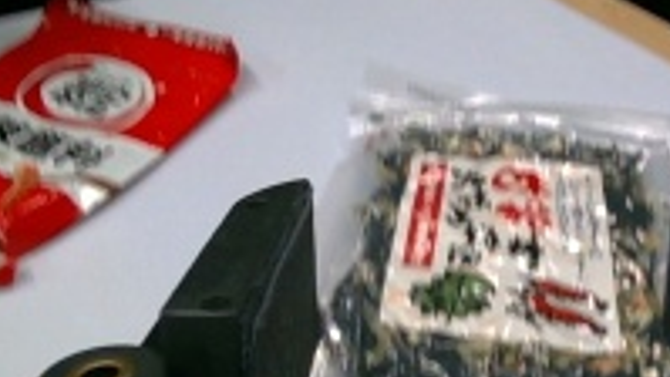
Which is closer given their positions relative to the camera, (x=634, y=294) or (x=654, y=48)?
(x=634, y=294)

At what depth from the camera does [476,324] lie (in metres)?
0.295

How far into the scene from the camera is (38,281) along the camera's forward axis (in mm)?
355

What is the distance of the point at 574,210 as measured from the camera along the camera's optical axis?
13.55 inches

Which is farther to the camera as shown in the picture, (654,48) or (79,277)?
(654,48)

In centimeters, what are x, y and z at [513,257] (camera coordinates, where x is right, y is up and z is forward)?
(8.0, -3.1, 32.2)

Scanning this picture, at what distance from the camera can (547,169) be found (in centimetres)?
36.9

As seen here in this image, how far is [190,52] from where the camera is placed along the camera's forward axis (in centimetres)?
48.1

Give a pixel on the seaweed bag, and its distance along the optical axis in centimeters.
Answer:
(499,267), 31.8 centimeters

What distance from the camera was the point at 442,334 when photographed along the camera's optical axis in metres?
0.292

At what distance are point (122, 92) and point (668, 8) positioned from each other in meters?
1.486

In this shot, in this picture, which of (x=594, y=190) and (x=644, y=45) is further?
(x=644, y=45)

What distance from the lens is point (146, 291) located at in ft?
1.134

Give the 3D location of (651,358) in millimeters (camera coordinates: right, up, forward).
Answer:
(126, -68, 279)

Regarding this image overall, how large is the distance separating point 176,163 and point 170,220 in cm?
4.7

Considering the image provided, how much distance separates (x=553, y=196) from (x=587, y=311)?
0.241 ft

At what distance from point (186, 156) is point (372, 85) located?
0.125 meters

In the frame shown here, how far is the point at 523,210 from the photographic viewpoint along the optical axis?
1.131 ft
